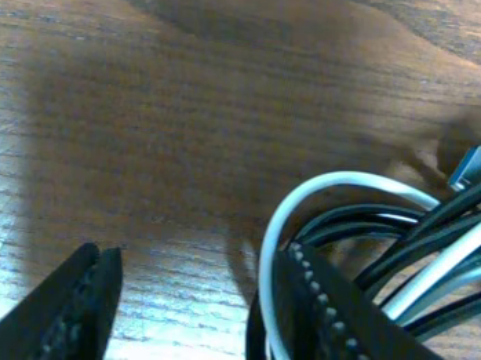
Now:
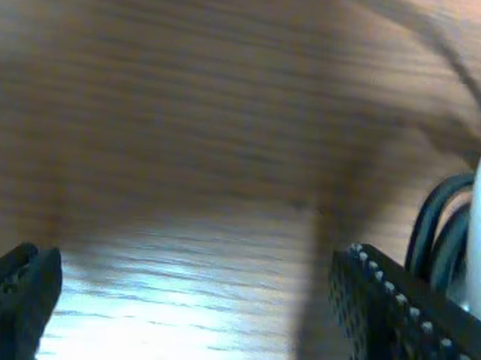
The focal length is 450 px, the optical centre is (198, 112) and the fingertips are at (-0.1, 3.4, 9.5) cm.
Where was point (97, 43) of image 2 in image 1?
[169, 83]
